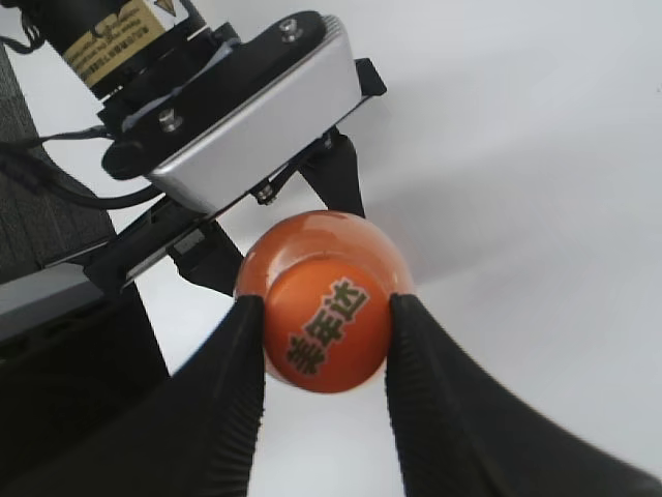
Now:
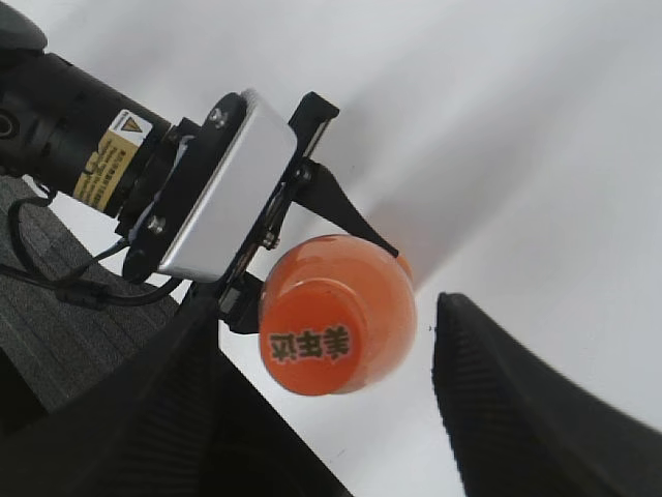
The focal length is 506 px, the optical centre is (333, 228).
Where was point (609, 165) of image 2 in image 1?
[597, 256]
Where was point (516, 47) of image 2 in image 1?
[557, 108]
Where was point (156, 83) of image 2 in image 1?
out of view
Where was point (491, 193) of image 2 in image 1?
[480, 238]
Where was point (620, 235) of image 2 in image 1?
[581, 325]
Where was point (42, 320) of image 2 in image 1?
out of view
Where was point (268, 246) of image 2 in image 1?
[261, 200]
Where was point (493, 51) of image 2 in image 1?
[534, 103]
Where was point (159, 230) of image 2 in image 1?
[171, 129]
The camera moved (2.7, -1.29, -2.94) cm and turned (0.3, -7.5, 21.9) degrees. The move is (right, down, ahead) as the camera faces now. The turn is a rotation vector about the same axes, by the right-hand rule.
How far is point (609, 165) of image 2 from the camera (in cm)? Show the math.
Match in image 1: (597, 256)
Lens distortion: small
Without the rotation = (597, 256) rotated by (-0.3, 7.5, -21.9) degrees = (677, 139)
Shift in x = 677 − 609 = 68 px
Pixels from centre = 677 − 333 = 344 px
Depth = (focal length × move right − pixels from centre × move ahead) / shift = (506 × 2.7 − 344 × (-2.94)) / 68 = (1366.2 − (-1011.36)) / 68 = 2377.56 / 68 = 35.0 cm
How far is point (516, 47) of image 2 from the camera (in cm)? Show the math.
Match in image 1: (557, 108)
Lens distortion: small
Without the rotation = (557, 108) rotated by (-0.3, 7.5, -21.9) degrees = (573, 11)
Shift in x = 573 − 516 = 57 px
Pixels from centre = 573 − 333 = 240 px
Depth = (focal length × move right − pixels from centre × move ahead) / shift = (506 × 2.7 − 240 × (-2.94)) / 57 = (1366.2 − (-705.6)) / 57 = 2071.8 / 57 = 36.3 cm
